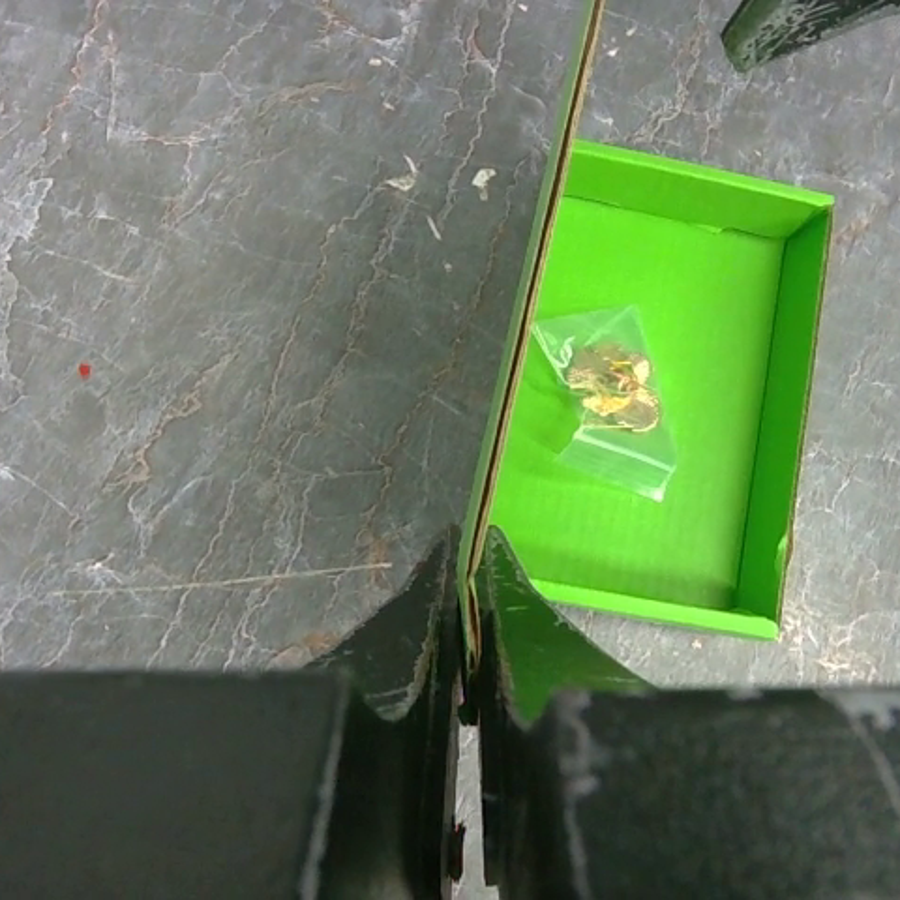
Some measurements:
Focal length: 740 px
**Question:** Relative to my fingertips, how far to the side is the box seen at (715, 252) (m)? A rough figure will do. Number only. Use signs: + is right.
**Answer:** 0.08

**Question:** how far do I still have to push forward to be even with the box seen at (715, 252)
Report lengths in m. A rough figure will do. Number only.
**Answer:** 0.12

